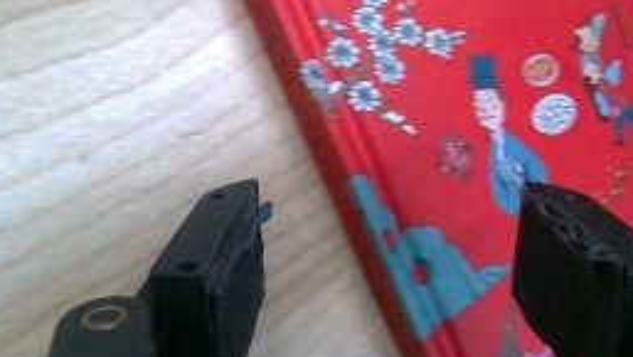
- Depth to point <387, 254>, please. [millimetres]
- 115 millimetres
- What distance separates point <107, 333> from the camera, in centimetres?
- 6.2 centimetres
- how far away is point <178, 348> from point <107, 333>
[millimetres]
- 9 millimetres
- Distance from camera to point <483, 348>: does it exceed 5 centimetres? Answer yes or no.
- yes
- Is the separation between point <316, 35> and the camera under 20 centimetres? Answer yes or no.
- yes
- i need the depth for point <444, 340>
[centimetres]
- 11.1 centimetres
